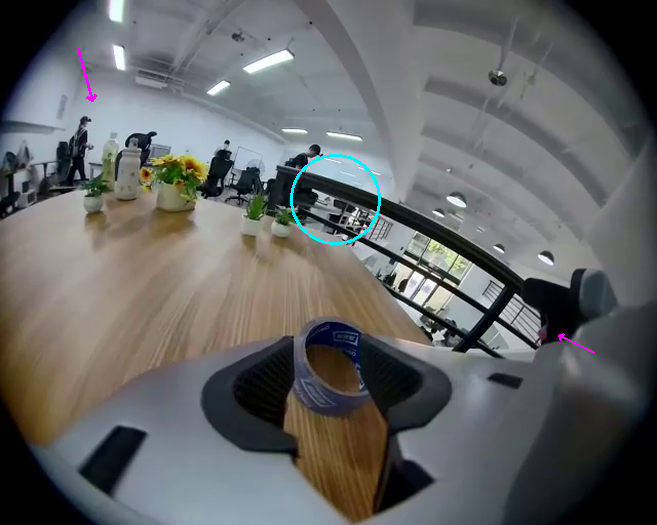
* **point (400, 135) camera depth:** 213.6 cm
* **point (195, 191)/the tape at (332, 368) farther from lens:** point (195, 191)
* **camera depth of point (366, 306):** 30.1 cm
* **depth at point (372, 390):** 8.9 cm
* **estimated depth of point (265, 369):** 7.3 cm
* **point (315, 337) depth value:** 16.6 cm
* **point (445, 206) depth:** 462.8 cm
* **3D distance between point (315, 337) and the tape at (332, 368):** 4.0 cm
